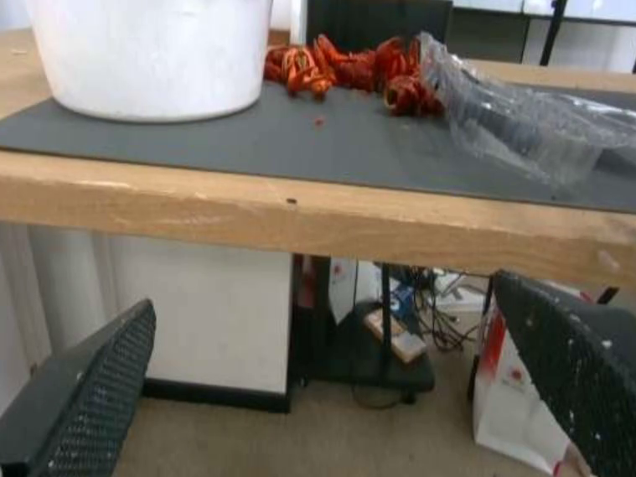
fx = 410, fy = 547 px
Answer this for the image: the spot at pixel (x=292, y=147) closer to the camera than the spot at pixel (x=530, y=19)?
Yes.
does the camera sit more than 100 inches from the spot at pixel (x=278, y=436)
No.
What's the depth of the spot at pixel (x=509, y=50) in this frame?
105.7 inches.
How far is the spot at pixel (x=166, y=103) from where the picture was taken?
12.1 inches.
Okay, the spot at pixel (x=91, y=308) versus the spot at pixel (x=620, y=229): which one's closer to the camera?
The spot at pixel (x=620, y=229).
